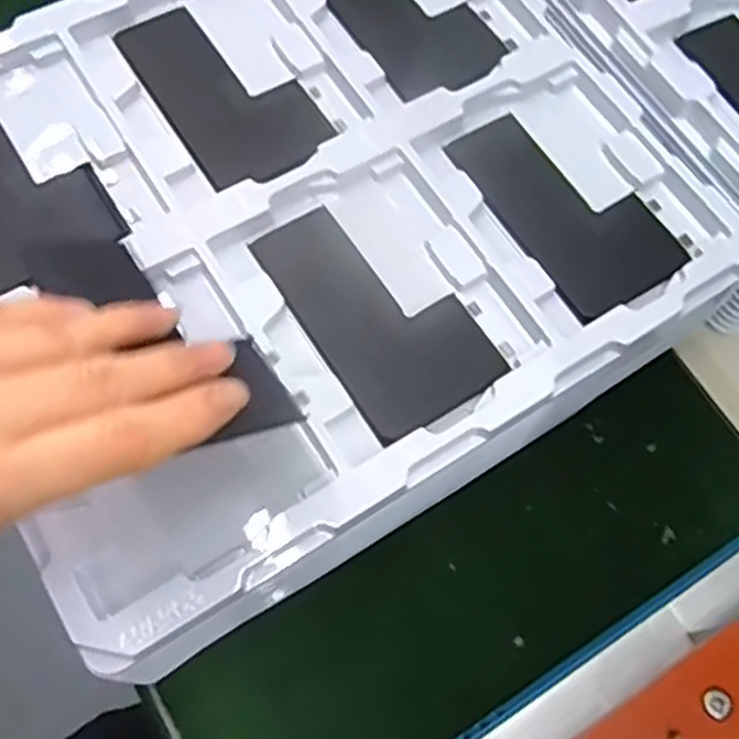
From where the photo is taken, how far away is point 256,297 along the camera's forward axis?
1.100 feet

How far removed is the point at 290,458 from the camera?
12.08 inches

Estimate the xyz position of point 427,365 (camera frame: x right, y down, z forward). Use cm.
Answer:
(2.4, -0.2, 32.7)

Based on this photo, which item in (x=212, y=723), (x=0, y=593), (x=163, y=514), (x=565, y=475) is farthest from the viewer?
(x=0, y=593)

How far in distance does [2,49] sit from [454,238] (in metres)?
0.22

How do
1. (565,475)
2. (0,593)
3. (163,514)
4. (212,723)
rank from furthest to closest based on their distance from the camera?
(0,593)
(565,475)
(212,723)
(163,514)

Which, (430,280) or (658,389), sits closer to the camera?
(430,280)

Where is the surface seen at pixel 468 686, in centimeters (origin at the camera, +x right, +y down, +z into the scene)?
(4.3, 13.5, 34.2)

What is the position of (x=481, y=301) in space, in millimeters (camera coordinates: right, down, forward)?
(48, -29, 339)

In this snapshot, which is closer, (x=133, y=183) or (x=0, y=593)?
(x=133, y=183)

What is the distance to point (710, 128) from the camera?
361mm

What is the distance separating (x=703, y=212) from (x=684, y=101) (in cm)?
5.4

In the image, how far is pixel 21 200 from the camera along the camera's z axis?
34.7 cm

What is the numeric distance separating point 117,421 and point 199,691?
0.536ft

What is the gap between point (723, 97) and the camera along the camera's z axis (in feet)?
1.22

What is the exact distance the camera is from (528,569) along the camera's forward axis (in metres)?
0.36

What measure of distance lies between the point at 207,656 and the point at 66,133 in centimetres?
25.7

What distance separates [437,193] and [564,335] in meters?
0.08

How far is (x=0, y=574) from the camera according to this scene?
18.54 inches

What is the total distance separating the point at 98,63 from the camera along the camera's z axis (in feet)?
1.23

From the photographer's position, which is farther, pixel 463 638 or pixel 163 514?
pixel 463 638

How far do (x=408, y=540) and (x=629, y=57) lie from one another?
9.86 inches

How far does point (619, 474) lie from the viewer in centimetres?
38.6
